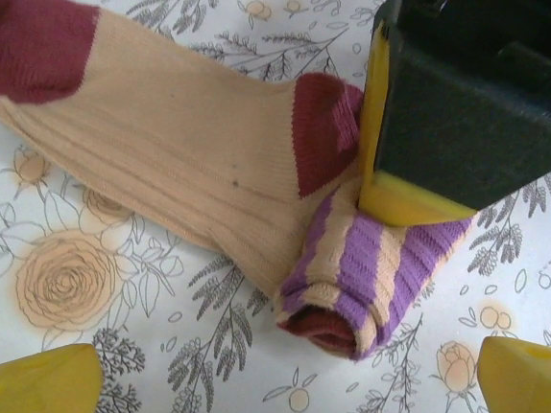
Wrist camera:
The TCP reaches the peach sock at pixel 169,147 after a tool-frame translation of 2 inches to the left, 1 inch up and 3 inches forward.
